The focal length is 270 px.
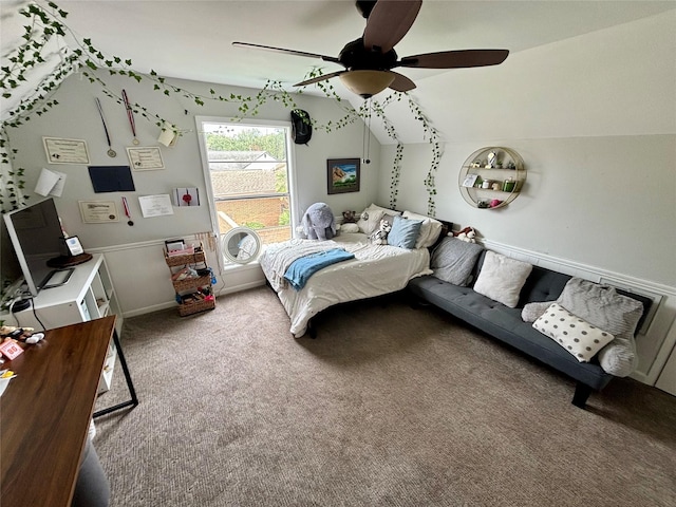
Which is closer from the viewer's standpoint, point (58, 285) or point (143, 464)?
point (143, 464)

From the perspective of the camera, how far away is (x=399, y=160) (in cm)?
377

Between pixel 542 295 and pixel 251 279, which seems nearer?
pixel 542 295

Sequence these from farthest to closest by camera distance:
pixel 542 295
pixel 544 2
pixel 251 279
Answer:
1. pixel 251 279
2. pixel 542 295
3. pixel 544 2

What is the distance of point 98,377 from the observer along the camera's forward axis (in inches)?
45.9

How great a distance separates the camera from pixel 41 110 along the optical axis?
7.05 ft

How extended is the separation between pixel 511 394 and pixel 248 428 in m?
1.79

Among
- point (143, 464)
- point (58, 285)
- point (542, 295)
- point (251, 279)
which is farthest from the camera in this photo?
point (251, 279)

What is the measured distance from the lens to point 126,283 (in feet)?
9.07

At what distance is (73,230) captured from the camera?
2455 millimetres

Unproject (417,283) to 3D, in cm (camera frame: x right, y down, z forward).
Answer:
(84, 32, 288)

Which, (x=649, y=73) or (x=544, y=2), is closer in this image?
(x=544, y=2)

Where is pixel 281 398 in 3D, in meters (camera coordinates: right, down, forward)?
(-0.39, 1.01, 1.90)

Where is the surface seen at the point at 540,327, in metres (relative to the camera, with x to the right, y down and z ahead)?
(1.51, 0.55, 2.04)

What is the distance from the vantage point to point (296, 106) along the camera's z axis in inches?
125

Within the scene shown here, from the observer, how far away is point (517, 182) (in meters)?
2.54

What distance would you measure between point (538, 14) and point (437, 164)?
76.2 inches

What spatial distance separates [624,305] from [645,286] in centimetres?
33

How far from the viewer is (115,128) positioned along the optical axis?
241 cm

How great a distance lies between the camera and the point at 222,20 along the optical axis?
146 cm

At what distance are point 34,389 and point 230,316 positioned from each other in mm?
1774

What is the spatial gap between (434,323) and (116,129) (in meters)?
3.45

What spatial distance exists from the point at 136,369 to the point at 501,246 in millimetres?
3475
